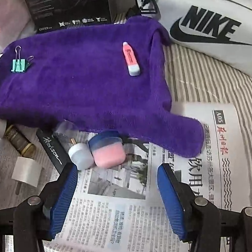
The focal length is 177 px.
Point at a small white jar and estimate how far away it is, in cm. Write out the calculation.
Position in the image: (81, 154)
Endpoints: (75, 144), (87, 169)
Size in pixels = sqrt((87 - 75)**2 + (169 - 144)**2) = 28 px
Physical size ~ 3.0 cm
Distance from the camera = focal length * physical size / size in pixels = 177 * 3.0 / 28 = 19.0 cm
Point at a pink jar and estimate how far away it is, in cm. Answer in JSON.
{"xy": [108, 153], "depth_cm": 18.0}
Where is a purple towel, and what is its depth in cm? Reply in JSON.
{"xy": [79, 86], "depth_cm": 25.8}
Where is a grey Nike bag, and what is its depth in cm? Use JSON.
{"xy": [228, 21], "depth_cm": 18.9}
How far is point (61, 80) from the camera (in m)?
0.274
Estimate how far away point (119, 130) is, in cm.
19.6
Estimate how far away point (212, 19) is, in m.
0.205
